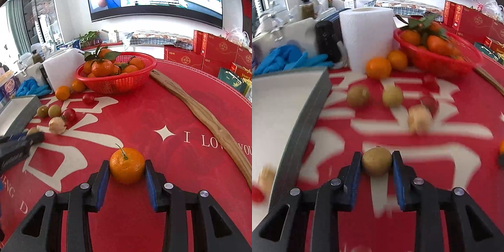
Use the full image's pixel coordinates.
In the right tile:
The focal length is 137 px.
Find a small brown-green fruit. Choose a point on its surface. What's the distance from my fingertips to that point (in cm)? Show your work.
Where the fingertips would meet: pixel (376, 157), depth ≈ 13.1 cm
Small brown-green fruit: pixel (377, 162), depth ≈ 10.2 cm
Ahead = object depth - fingertip depth = 10.2 - 13.1 = -2.9 cm
Right of the fingertips ≈ 0.1 cm
Down from the fingertips ≈ -0.3 cm
Straight-line distance = sqrt(ahead^2 + right^2 + down^2) = sqrt((-2.9)^2 + 0.1^2 + (-0.3)^2) = 2.9 cm
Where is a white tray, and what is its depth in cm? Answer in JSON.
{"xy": [268, 112], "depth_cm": 16.4}
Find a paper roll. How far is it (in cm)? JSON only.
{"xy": [367, 37], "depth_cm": 16.1}
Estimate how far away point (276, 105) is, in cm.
17.1
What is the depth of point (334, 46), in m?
0.200
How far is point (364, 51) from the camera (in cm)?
17.8
